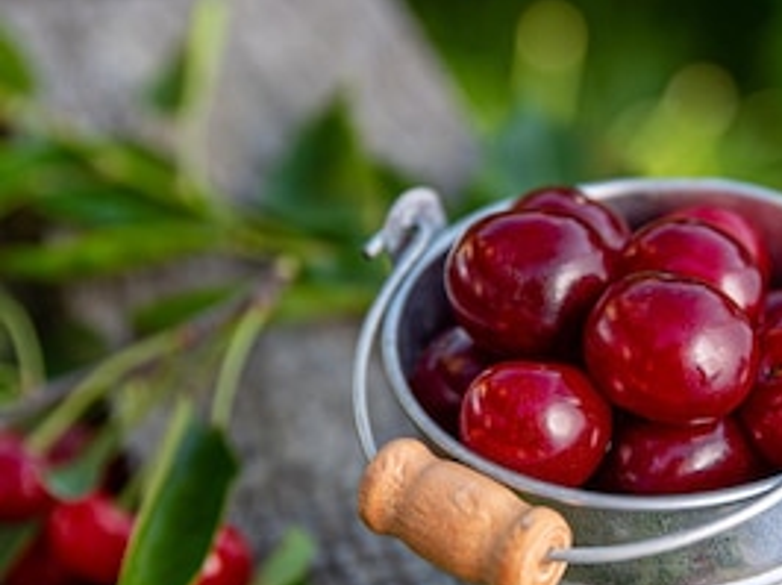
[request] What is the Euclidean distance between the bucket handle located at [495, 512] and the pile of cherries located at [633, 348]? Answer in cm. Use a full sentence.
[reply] distance from the bucket handle located at [495, 512] to the pile of cherries located at [633, 348] is roughly 2.9 centimeters
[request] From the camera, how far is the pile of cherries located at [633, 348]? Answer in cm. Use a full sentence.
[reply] From the lens, the pile of cherries located at [633, 348] is about 40.7 centimeters away.
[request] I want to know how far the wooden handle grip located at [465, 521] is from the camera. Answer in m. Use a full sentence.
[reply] The wooden handle grip located at [465, 521] sits 0.400 meters from the camera.
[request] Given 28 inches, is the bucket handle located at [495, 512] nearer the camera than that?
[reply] yes
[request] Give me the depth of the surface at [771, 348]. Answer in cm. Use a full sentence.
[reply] Seen from the camera, the surface at [771, 348] lies at a depth of 42.5 centimeters.
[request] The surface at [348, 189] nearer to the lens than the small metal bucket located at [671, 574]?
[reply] no
